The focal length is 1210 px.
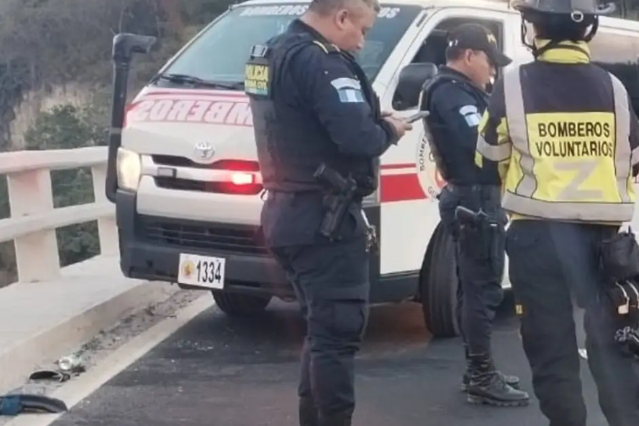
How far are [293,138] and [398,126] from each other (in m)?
0.42

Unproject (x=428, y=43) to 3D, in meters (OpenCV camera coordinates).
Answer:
(0.65, -1.01, 7.25)

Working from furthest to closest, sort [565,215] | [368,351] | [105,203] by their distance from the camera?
1. [105,203]
2. [368,351]
3. [565,215]

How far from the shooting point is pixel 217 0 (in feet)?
186

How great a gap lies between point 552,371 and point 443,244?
2.88 meters

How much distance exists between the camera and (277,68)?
14.5ft

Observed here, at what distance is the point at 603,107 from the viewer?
4.14 meters

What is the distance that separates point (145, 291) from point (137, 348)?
4.21 ft

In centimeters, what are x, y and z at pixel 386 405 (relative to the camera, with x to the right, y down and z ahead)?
(32, 93, 583)

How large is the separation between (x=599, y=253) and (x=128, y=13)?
5470 cm

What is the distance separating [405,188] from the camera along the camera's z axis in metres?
6.87

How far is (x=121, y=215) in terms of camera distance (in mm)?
7103

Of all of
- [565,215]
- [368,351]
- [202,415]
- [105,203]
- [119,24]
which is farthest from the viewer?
[119,24]

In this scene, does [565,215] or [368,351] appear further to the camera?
[368,351]

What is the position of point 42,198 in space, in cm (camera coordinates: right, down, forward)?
(-188, -10, 823)

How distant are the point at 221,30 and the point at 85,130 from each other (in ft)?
98.3

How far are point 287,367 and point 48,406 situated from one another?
1426mm

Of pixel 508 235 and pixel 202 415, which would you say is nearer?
pixel 508 235

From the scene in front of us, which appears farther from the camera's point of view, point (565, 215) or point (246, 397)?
point (246, 397)

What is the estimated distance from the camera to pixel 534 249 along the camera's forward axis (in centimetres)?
418

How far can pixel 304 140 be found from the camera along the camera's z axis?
4.43 metres

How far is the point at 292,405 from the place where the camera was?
5802 mm

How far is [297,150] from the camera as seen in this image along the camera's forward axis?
175 inches
